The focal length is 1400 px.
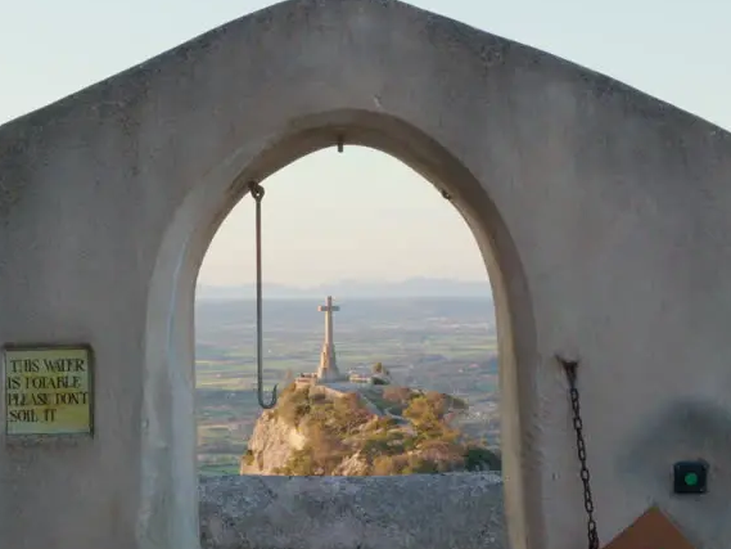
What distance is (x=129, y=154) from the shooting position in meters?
5.04

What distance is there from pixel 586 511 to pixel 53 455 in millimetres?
1922

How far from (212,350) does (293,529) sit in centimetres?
113

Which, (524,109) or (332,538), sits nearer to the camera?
(524,109)

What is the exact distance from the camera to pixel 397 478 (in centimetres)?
740

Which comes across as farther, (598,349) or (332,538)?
(332,538)

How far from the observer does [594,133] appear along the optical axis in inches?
197

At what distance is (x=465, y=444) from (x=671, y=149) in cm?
584

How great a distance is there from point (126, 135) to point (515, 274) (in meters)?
1.48

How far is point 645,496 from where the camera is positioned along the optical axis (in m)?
5.00

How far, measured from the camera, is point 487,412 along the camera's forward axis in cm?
1405

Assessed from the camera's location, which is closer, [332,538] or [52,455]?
[52,455]

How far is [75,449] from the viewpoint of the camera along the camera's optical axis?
5048 millimetres

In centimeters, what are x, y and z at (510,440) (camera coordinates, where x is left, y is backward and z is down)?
(-56, -543, 64)

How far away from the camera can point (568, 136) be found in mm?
5016

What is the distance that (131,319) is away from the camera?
5.02 m

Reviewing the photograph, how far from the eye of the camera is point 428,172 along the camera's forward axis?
5416 mm

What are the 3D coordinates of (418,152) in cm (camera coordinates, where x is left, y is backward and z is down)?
(-20, -524, -45)

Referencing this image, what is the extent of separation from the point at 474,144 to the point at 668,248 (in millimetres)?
775

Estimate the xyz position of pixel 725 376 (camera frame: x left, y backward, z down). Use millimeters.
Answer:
(-1268, -5002, 358)

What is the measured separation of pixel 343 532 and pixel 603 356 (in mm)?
2633
